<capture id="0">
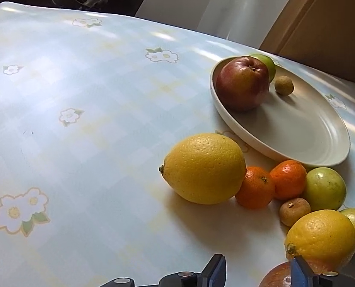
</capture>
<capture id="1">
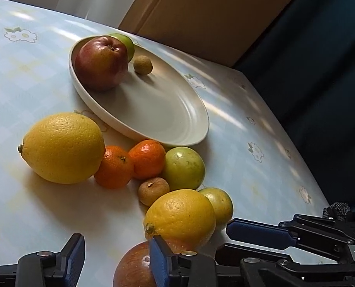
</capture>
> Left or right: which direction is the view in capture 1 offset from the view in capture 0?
Right
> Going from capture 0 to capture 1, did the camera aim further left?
No
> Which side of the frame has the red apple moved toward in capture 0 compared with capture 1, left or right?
Right
